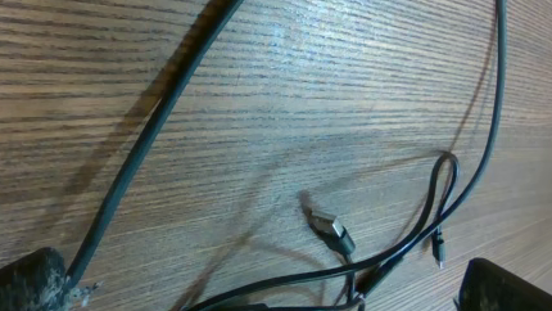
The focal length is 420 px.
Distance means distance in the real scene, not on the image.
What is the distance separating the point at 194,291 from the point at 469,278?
4.14 inches

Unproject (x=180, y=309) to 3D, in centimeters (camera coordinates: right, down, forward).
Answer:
(-3.7, 5.9, 16.4)

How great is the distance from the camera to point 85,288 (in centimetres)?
13.2

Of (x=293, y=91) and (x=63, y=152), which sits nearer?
(x=63, y=152)

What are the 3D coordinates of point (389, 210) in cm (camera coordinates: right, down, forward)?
(6.3, 3.0, 23.6)

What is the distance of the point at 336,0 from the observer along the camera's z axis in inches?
5.62

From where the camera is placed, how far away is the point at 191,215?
14.6 centimetres

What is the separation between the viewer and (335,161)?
0.604 ft

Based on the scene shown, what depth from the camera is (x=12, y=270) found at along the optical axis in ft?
0.259

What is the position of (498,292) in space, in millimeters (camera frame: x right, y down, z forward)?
(44, 27, 84)

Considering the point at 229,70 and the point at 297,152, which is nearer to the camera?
the point at 229,70

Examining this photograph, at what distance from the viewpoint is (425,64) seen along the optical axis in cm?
19.5

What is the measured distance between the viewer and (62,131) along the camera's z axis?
0.105m

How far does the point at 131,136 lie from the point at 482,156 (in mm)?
251

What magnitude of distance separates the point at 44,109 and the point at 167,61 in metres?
0.034

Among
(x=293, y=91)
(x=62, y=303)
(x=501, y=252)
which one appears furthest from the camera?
(x=501, y=252)

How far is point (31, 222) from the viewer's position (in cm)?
11.1

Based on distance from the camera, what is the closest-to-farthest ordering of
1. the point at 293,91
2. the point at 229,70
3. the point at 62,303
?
the point at 62,303, the point at 229,70, the point at 293,91

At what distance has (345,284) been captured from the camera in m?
0.245

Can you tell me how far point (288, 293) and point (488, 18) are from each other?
0.174 m

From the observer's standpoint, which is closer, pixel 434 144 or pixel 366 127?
pixel 366 127

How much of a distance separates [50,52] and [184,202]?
65 mm

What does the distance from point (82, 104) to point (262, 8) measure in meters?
0.059
